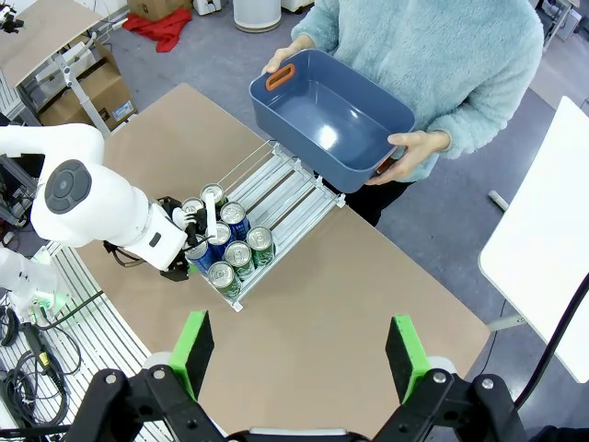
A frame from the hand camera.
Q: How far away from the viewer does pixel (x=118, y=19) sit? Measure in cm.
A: 247.2 centimetres
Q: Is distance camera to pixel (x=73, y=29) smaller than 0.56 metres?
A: no
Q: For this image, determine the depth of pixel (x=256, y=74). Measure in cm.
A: 217.7 centimetres
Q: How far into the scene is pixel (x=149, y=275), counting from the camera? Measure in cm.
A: 75.3 centimetres
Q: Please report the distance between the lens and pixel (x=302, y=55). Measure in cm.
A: 64.2 centimetres
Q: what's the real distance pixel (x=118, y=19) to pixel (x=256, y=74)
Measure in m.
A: 1.775 metres
